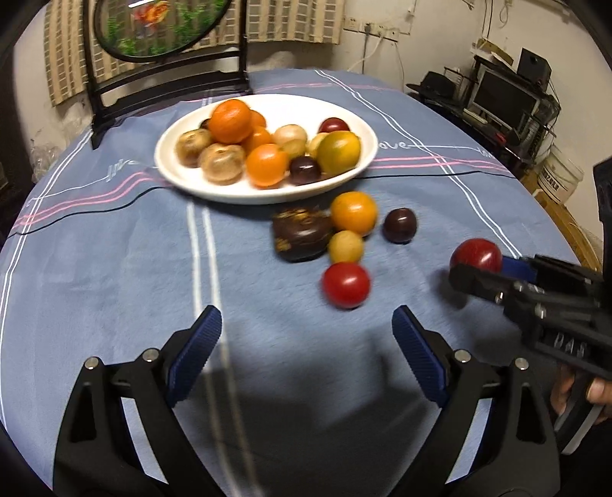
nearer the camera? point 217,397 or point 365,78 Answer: point 217,397
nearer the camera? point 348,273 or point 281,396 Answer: point 281,396
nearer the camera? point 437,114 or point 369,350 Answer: point 369,350
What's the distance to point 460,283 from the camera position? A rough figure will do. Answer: about 123 mm
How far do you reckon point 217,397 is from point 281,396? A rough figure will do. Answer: about 38 mm
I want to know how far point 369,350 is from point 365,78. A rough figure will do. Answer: about 683 mm
